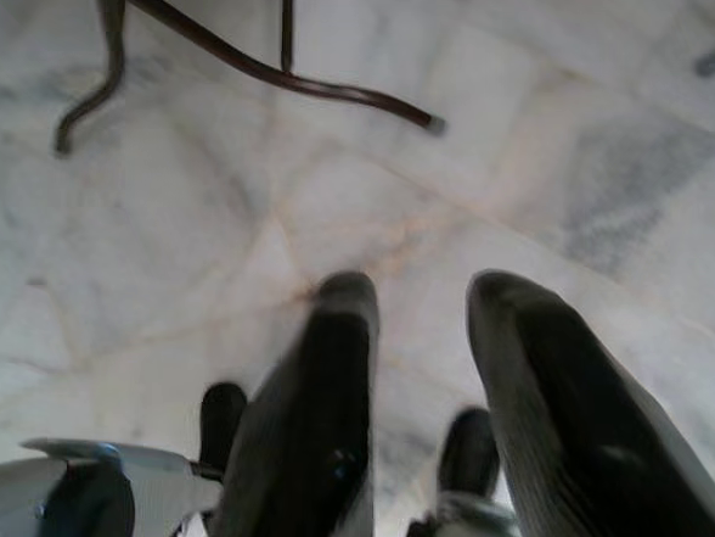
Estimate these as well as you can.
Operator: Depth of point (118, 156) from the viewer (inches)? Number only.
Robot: 33.0
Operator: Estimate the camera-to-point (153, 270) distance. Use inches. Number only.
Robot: 29.9
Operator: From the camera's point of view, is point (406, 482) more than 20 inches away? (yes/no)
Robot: Yes
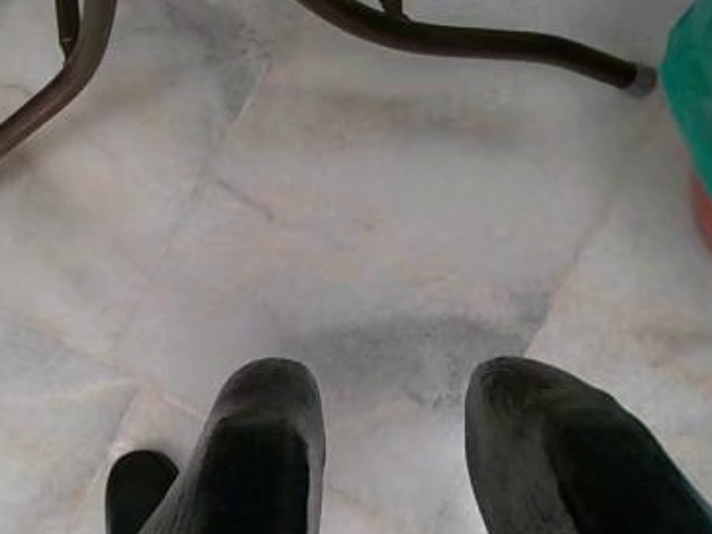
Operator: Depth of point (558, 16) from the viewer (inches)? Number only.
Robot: 28.8
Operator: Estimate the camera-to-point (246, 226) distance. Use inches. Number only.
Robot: 27.9
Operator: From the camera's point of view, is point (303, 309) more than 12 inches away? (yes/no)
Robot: Yes
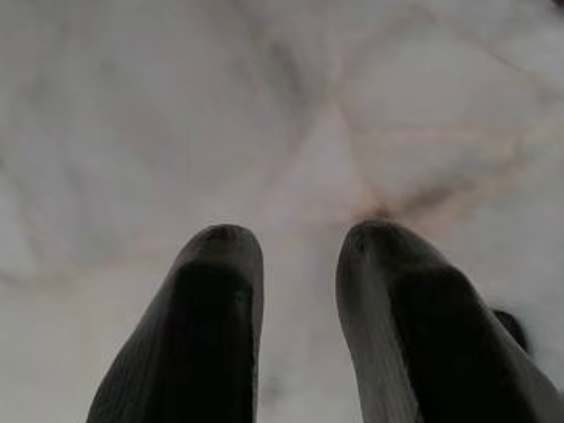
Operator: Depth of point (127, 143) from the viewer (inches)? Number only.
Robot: 30.1
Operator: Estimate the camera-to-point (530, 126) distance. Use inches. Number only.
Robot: 26.7
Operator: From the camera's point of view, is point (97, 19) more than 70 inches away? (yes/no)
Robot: No
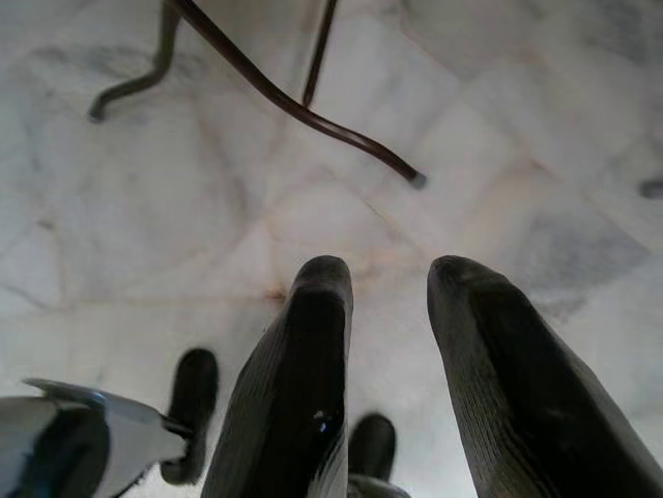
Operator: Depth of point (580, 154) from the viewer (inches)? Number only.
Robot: 30.7
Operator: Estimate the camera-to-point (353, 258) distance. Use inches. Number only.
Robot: 27.4
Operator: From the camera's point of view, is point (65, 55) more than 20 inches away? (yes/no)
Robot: Yes
